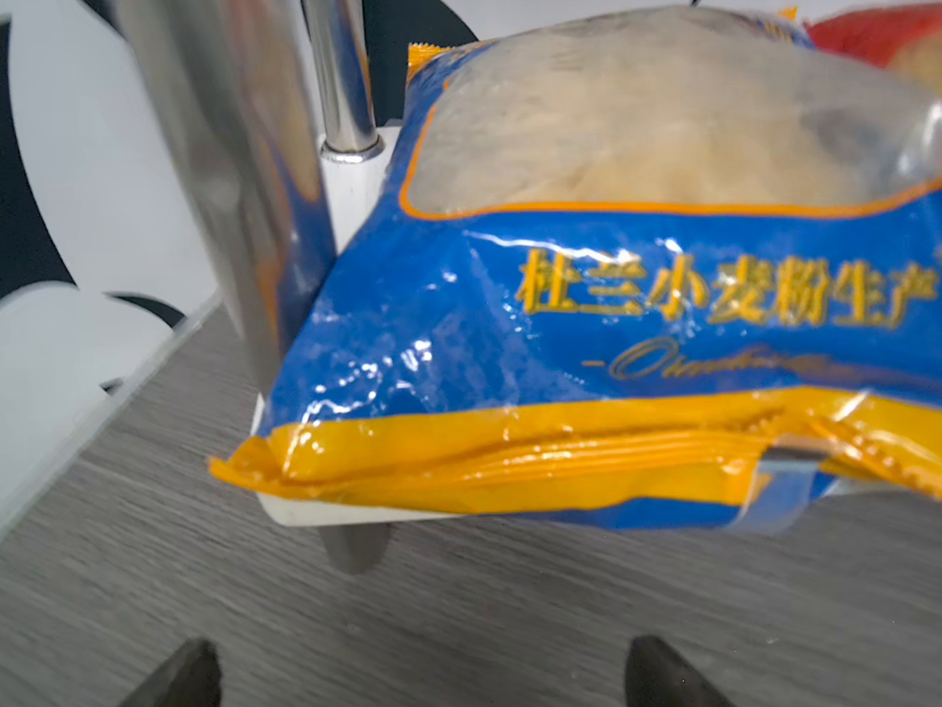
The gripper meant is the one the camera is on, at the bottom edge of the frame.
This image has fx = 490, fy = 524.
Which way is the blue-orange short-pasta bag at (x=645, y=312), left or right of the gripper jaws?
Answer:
right
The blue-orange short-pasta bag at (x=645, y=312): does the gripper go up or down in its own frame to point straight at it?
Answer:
Go up.
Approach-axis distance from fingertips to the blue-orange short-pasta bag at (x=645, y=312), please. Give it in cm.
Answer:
The blue-orange short-pasta bag at (x=645, y=312): 2.2 cm.
